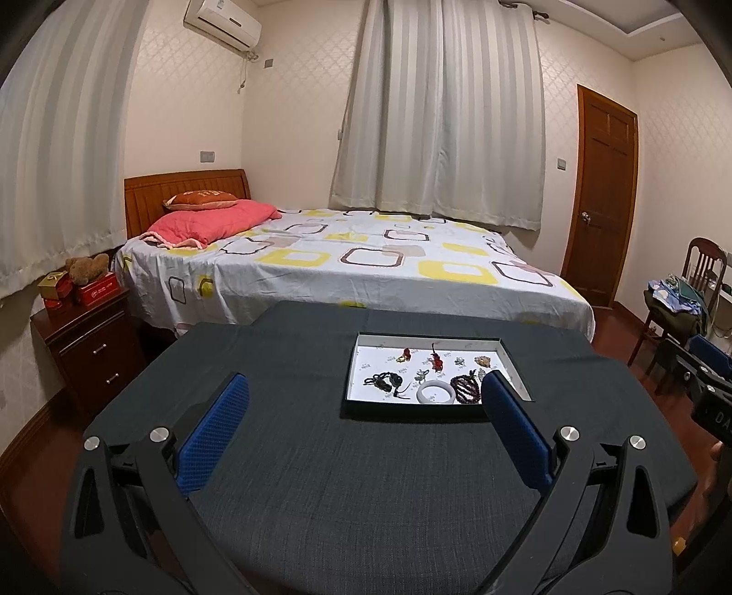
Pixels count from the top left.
Operator: Estimate depth: the point at (547,114).
Robot: approx. 1.60 m
Operator: Quick one: depth of the point at (453,427)?
Robot: approx. 0.41 m
Operator: Depth order question: does the point at (575,173) come after the point at (433,307) going away from the camera? Reply YES or NO.
Robot: YES
Operator: Find which of the point at (423,251) and the point at (535,155) lies farther from the camera.
Robot: the point at (535,155)
Operator: Distance from the point at (575,173) to the point at (336,214)?
Robot: approx. 2.08 m
Operator: I want to know how far the point at (336,214) is from the camera.
Robot: approx. 2.00 m
